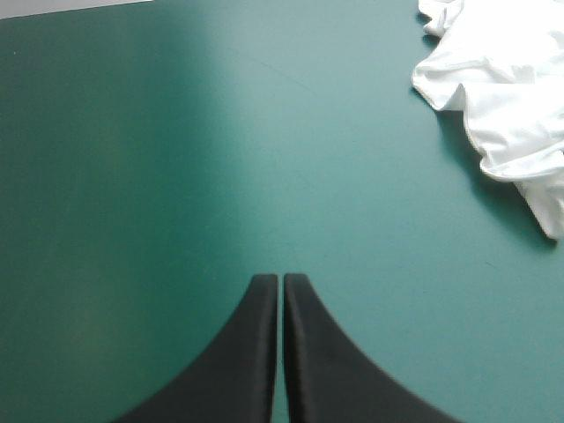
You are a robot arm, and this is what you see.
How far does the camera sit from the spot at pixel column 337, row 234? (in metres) I'd estimate 0.319 m.
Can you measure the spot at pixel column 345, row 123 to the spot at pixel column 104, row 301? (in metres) Roughly 0.255 m in a straight line.
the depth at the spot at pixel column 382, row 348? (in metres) Maybe 0.257 m.
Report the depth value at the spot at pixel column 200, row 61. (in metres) That's 0.511 m.
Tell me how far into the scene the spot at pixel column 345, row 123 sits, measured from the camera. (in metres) About 0.411 m from the camera.
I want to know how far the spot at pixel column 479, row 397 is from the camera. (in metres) Approximately 0.237 m.
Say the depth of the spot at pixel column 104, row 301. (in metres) Close to 0.291 m.
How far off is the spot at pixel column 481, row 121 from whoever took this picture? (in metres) The spot at pixel column 481, row 121 sits about 0.368 m away.
